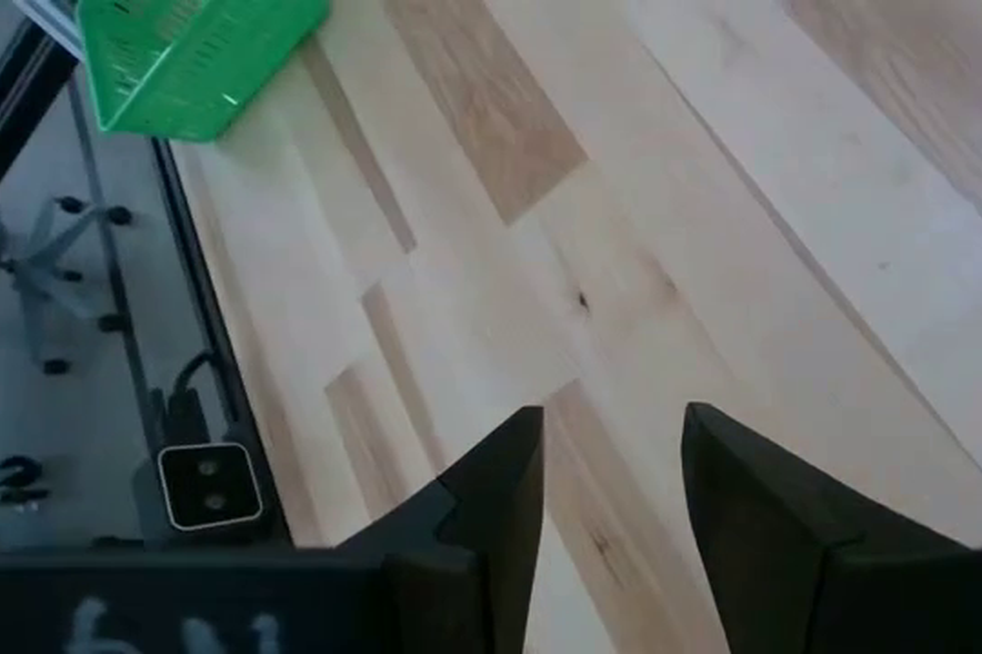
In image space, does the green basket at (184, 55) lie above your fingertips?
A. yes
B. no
A
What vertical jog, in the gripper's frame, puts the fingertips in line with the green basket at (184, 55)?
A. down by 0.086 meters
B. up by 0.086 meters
B
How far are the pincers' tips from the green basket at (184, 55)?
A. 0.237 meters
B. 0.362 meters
B
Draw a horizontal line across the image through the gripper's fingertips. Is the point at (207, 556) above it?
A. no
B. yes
A
